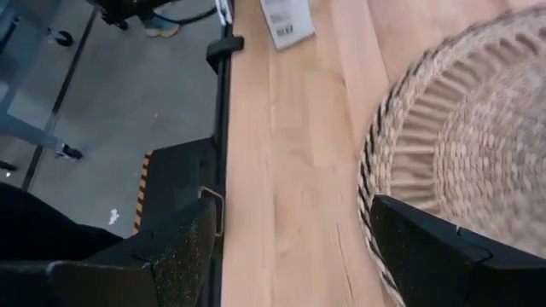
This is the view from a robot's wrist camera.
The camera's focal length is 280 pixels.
Query: Check whether the surface at x=136, y=235 lies at a greater depth than the surface at x=368, y=82. Reply YES or NO.
Result: NO
Query: 50 cm: is the surface at x=348, y=242 farther than that from the camera? Reply YES or NO.
Result: NO
Query: How far does the camera sit from the surface at x=136, y=31? Roughly is fine.
Result: 200 cm
Query: Give me the range from the camera to the surface at x=120, y=286. Roughly is fine.
Result: 5 cm
Query: what depth is the surface at x=246, y=78 at
Roughly is fine.
Result: 38 cm
